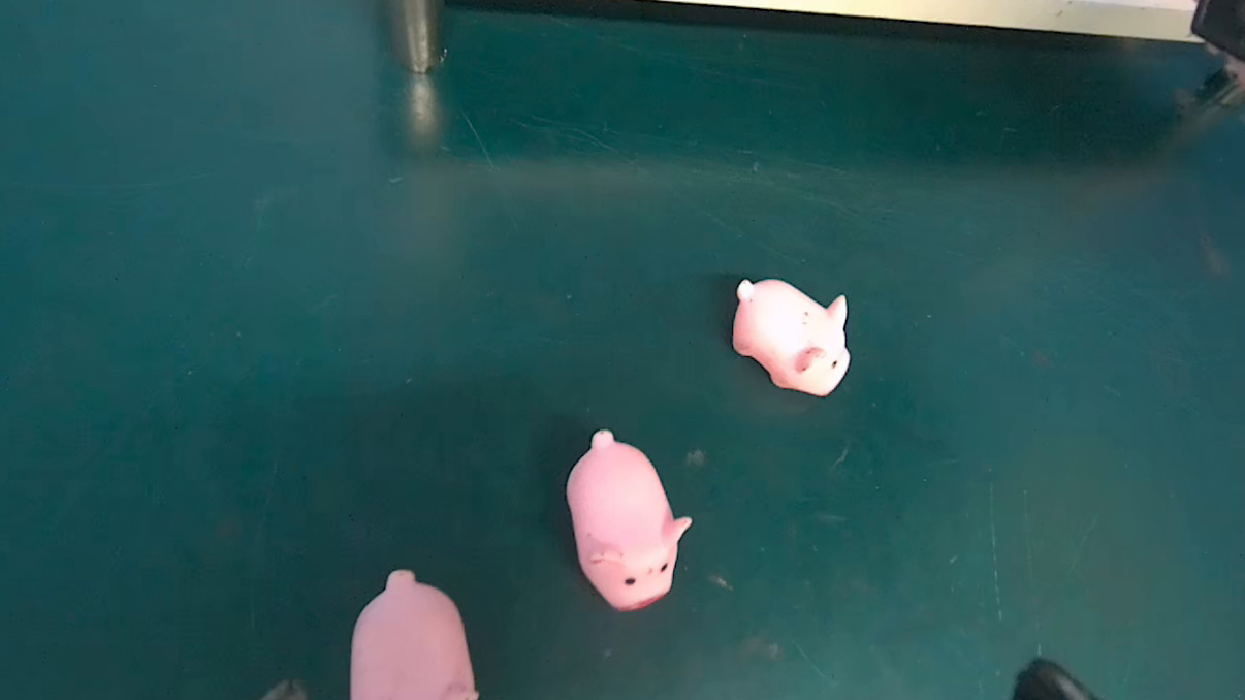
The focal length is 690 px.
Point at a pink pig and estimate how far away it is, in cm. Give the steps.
Pixel: (412, 656)
Endpoints: (351, 672), (474, 687)
Apparent size = sqrt((474 - 351)^2 + (687 - 672)^2) = 124 px
Real size ≈ 3.2 cm
Depth = focal length * real size / apparent size = 690 * 3.2 / 124 = 17.8 cm
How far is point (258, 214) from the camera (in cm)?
24.5
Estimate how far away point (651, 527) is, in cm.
20.9
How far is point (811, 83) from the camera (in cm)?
33.4
